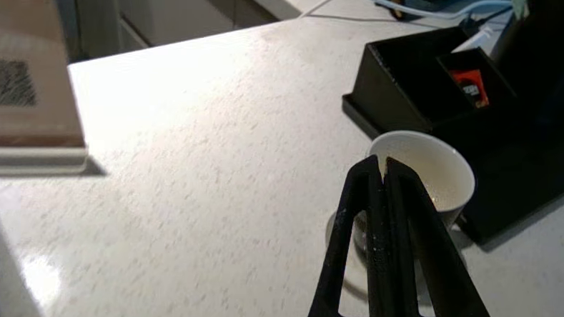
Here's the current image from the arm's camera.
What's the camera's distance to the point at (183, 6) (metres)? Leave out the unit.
1.129
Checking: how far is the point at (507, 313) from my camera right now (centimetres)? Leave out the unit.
38.7
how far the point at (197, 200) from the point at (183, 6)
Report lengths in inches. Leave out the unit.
31.5
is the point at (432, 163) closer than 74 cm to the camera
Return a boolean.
True
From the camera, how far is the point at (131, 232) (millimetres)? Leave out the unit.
409
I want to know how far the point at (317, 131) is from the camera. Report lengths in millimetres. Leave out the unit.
537
